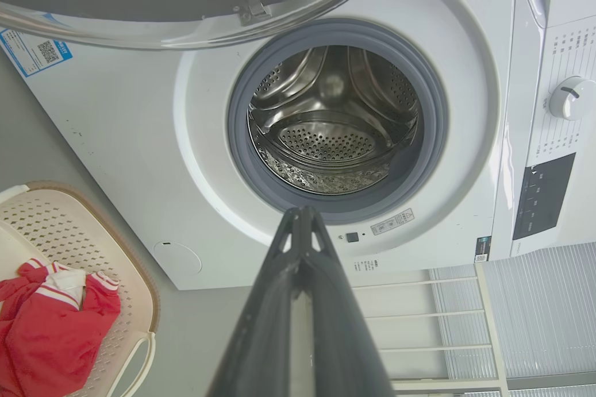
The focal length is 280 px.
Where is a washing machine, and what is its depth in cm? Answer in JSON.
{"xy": [347, 105], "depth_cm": 75.5}
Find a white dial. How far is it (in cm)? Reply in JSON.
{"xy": [575, 93], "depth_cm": 35.9}
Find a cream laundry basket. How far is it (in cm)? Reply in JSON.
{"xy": [35, 222], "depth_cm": 40.5}
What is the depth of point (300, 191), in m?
0.57
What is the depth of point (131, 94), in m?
0.43
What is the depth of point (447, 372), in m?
1.48
